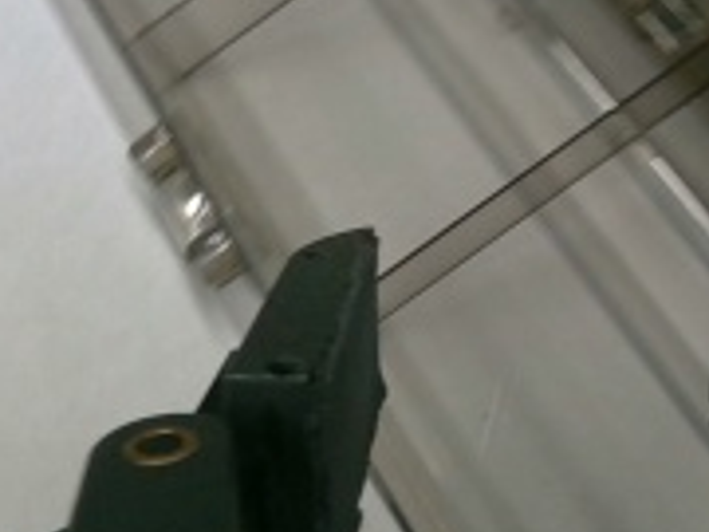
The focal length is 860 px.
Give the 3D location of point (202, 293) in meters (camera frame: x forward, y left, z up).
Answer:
(0.170, 0.028, -0.005)

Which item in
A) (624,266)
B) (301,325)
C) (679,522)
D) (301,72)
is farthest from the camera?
(301,72)

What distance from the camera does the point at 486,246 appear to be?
17.2cm

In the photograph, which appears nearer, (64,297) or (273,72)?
(64,297)

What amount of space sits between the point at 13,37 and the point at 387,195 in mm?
91

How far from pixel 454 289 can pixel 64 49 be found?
0.101 m

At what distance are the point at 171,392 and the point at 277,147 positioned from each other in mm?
55

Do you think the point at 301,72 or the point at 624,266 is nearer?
the point at 624,266

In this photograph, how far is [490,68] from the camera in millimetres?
191

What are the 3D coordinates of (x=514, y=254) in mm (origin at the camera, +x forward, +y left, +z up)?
(171, -32, 2)

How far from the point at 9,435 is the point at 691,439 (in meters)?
0.122

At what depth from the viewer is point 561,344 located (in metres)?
0.162

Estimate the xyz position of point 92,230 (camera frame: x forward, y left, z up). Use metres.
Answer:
(0.176, 0.050, 0.007)

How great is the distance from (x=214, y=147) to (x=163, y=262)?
0.090 ft

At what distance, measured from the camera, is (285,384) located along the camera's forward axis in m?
0.074

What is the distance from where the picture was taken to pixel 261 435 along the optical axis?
7.4 cm

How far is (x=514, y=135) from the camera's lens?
18.3cm

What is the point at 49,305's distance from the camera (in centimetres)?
17.0

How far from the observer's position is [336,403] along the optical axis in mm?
78

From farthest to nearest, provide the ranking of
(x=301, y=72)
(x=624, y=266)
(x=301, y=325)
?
(x=301, y=72)
(x=624, y=266)
(x=301, y=325)

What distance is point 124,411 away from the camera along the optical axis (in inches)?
6.31

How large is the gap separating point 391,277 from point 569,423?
0.145ft

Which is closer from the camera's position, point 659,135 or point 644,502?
point 644,502
